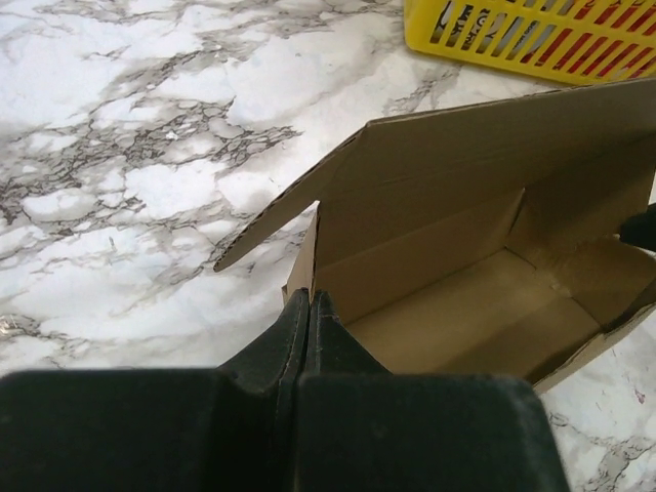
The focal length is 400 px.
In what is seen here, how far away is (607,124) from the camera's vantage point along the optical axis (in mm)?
166

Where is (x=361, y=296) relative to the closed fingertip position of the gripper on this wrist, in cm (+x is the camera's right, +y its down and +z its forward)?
(2.5, 0.9, 9.3)

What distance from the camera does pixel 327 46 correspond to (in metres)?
0.345

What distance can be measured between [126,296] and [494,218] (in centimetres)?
23.0

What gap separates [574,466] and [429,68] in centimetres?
32.4

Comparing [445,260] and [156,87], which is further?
[156,87]

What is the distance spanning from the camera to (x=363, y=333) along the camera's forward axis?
0.829 ft

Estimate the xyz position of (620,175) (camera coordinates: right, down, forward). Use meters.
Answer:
(0.151, -0.039, 0.206)

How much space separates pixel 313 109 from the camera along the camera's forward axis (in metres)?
0.314

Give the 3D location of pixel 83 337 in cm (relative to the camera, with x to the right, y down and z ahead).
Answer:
(-13.6, 4.8, 21.9)

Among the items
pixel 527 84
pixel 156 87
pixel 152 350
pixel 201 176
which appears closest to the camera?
pixel 152 350

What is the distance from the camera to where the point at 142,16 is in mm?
318

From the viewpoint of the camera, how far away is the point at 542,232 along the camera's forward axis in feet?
0.859

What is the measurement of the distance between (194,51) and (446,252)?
9.75 inches

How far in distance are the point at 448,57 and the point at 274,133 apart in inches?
7.50

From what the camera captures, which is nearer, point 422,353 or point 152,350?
point 152,350

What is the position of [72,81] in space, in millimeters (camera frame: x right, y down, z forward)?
(-183, -120, 282)

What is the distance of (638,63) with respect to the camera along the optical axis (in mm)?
346

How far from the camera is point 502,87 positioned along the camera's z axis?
36.7cm

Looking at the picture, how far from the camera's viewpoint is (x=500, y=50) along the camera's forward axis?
0.344 metres

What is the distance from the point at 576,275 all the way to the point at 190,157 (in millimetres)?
266

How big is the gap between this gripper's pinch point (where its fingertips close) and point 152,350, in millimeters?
125

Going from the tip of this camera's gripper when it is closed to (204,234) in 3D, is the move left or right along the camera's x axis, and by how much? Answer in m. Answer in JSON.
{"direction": "left", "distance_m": 0.074}

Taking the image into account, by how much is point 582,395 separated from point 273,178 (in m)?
0.254

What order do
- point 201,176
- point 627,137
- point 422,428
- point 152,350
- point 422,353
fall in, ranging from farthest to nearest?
point 201,176 → point 422,353 → point 152,350 → point 627,137 → point 422,428

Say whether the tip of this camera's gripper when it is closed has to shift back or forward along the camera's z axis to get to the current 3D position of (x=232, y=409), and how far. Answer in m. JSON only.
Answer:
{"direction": "back", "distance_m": 0.107}

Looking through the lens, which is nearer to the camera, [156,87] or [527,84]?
[156,87]
